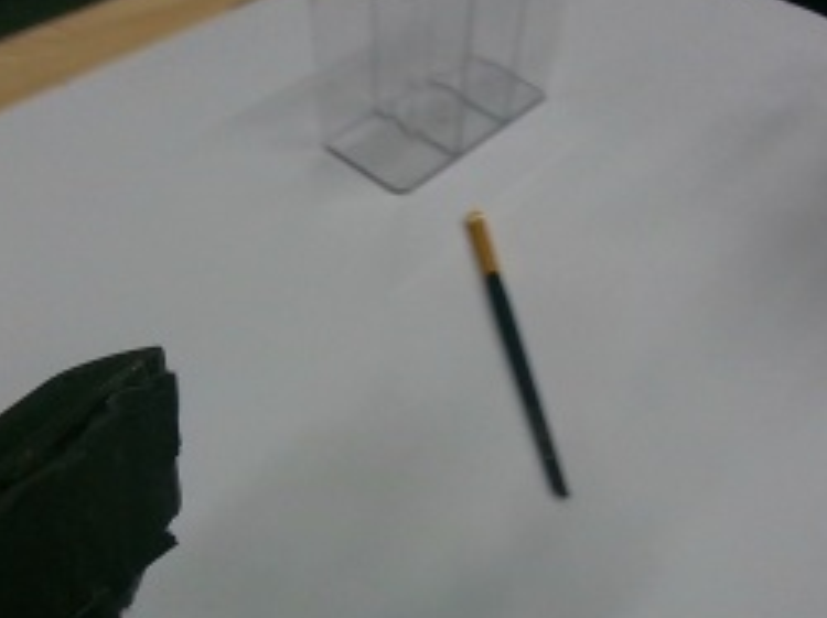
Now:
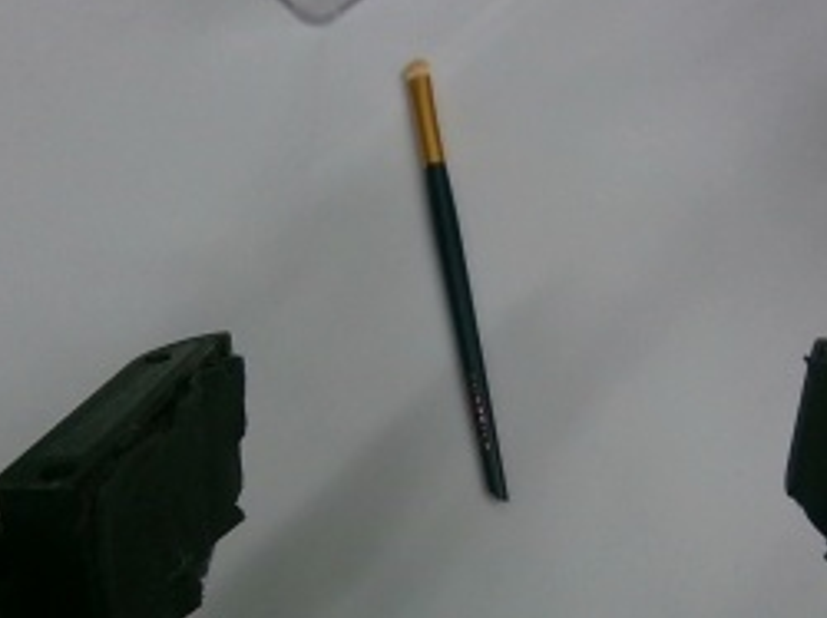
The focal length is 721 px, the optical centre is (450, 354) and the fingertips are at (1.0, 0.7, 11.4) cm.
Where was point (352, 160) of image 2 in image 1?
[424, 283]
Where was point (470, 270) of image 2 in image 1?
[525, 342]
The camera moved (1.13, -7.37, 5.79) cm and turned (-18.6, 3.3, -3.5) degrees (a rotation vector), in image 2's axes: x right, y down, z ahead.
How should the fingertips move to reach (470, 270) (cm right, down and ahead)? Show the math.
Match in image 1: (525, 342)
Lens distortion: small
With the camera's turn undone = (525, 342) rotated by (18.6, -3.3, 3.5) degrees = (494, 102)
Parallax in y = 102 - 270 = -168 px
Pixels from centre = 102 - 354 = -252 px
Depth = (focal length * move down - pixels from centre * move ahead) / parallax = (721 * (-7.37) - (-252) * 5.79) / (-168) = (-5313.77 - (-1459.08)) / (-168) = -3854.69 / (-168) = 22.9 cm
Right of the camera = (x - centre x) * depth / focal length = (470 - 450) * 22.9 / 721 = 0.6 cm
Down from the camera = (y - centre y) * depth / focal length = (270 - 354) * 22.9 / 721 = -2.7 cm
From the fingertips = (right, down, depth) - fingertips = (0.6, -2.7, 22.9) - (1.0, 0.7, 11.4) = (-0.4, -3.4, 11.5) cm
Is that point where the fingertips would close? no
